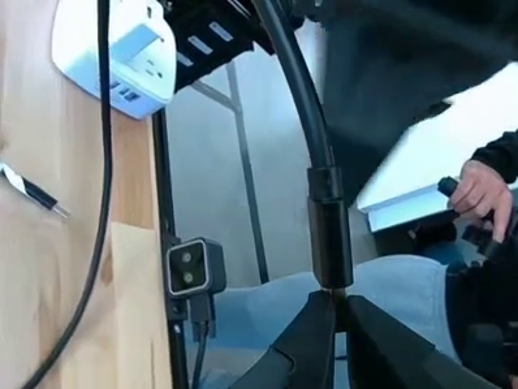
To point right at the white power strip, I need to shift 13.9 cm left and 9.0 cm up.
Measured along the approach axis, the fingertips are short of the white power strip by 28.3 cm.
